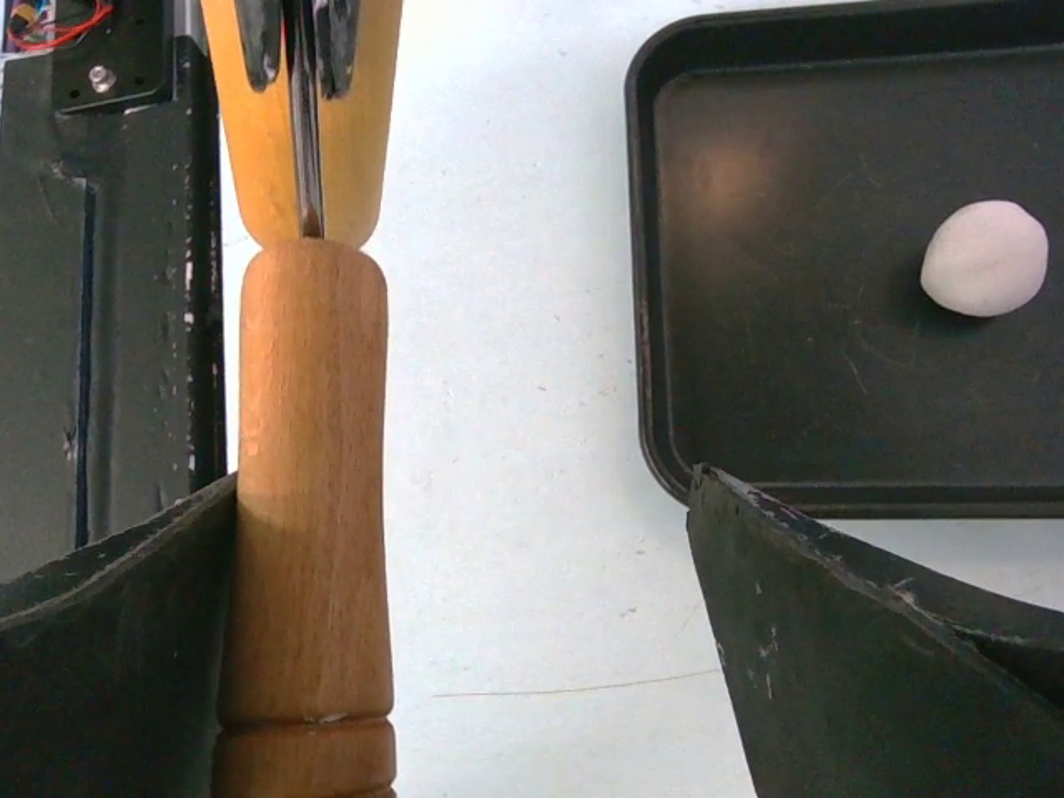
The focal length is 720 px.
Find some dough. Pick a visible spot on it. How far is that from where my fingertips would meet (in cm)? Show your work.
Where the fingertips would meet: pixel (477, 484), depth ≈ 14.9 cm
Dough: pixel (985, 258), depth ≈ 29.2 cm
Forward = object depth - fingertip depth = 29.2 - 14.9 = 14.3 cm
Right of the fingertips ≈ 20.9 cm
Down from the fingertips ≈ -7.6 cm
Straight-line distance = √(forward² + right² + down²) = √(14.3² + 20.9² + (-7.6)²) = 26.4 cm
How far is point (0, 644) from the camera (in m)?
0.066
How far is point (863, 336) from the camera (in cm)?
32.5
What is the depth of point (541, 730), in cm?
30.7
